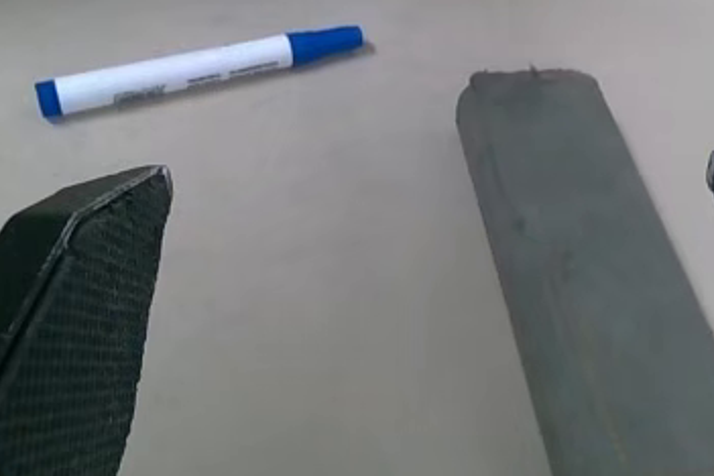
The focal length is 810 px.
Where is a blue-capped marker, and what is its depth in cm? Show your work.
Location: (64, 96)
Edge pixels: (40, 101), (360, 33)
Apparent size = sqrt((360 - 40)^2 + (101 - 33)^2) = 327 px
True size: about 12.6 cm
Distance from the camera = focal length * true size / apparent size = 810 * 12.6 / 327 = 31.2 cm
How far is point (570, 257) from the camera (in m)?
0.252
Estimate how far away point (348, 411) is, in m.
0.231
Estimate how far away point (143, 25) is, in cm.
33.9
